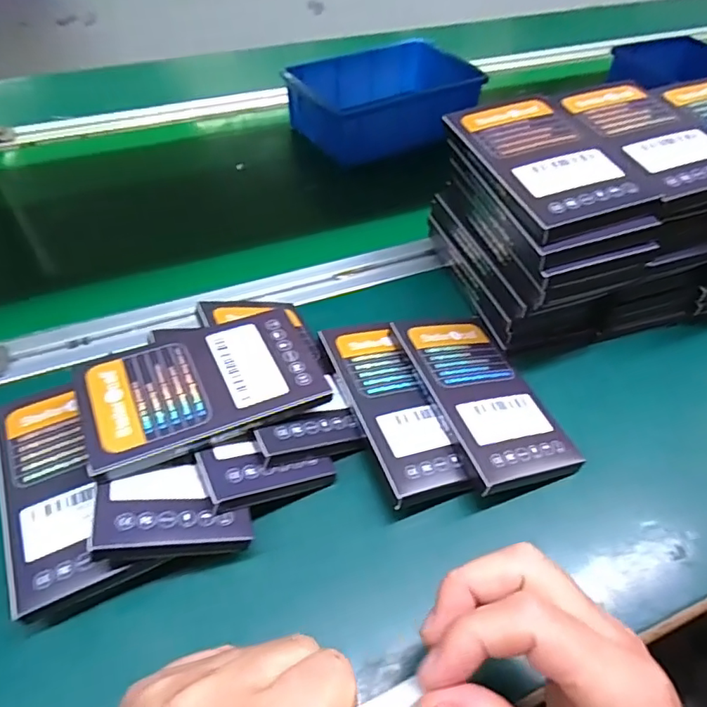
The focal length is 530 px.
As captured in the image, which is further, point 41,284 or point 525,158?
point 41,284

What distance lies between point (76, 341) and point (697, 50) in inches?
29.46

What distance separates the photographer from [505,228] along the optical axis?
0.337 m

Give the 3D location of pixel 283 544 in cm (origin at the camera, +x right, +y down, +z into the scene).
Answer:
(-4.1, 11.2, 31.1)

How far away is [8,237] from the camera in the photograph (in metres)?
0.638

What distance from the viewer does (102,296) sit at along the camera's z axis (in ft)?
2.479

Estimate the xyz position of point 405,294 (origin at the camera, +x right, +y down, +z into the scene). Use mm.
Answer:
(43, -48, 430)

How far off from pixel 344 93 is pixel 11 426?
502mm

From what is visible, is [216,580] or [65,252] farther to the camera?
[65,252]

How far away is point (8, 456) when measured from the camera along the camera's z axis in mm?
301

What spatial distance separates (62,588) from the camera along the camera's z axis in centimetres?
26.0

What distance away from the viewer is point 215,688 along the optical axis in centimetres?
16.9

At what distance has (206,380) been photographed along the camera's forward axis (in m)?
0.304

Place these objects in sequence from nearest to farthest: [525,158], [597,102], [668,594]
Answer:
[668,594] → [525,158] → [597,102]

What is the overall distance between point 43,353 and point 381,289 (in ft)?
0.856

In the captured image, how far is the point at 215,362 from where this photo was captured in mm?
314

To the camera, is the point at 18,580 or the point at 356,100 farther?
the point at 356,100

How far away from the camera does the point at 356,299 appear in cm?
42.2

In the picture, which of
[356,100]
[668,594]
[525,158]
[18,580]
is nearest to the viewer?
[18,580]

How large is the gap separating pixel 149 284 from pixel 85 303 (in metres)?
0.092

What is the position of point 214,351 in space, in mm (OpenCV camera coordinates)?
(-84, -1, 319)

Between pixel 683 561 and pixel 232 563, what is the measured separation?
0.255 m

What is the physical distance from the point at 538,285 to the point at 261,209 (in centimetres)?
50.9
